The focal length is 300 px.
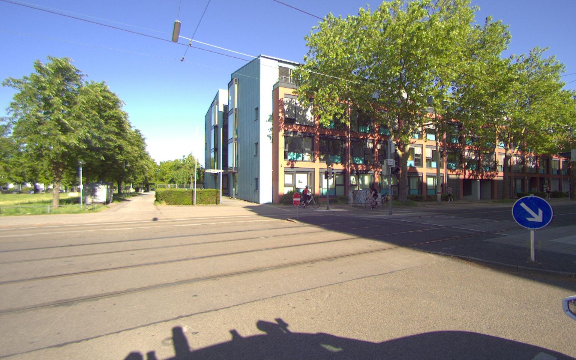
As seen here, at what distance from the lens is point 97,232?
31.5ft

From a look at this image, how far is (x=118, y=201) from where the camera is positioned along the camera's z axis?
25.7m

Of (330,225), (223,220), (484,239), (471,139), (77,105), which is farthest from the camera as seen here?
(471,139)

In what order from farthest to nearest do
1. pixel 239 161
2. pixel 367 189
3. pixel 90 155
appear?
pixel 239 161, pixel 367 189, pixel 90 155

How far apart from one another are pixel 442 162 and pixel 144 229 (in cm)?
3606

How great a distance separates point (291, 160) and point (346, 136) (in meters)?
6.74

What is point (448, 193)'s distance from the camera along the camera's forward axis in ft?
111

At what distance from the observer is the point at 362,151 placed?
102 ft

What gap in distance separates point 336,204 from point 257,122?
10259mm

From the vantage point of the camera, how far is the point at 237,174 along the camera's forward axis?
32819mm

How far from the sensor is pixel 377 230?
9.44m

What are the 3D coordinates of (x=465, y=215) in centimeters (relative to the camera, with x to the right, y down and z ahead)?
(844, 156, 1422)

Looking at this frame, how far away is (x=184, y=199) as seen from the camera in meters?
24.0

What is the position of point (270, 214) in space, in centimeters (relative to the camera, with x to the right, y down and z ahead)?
(-114, 178, 1717)

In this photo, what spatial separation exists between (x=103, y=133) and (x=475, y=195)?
1706 inches

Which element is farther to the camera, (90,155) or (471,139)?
(471,139)

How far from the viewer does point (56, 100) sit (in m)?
16.0

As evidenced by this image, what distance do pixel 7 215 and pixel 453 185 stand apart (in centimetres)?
4206

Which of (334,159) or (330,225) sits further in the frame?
(334,159)

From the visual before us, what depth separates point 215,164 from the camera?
41.7 metres

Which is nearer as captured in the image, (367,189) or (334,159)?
(367,189)

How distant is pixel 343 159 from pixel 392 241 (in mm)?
22880

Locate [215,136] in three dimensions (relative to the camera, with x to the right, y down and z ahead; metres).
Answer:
(-10.50, -6.20, 41.75)
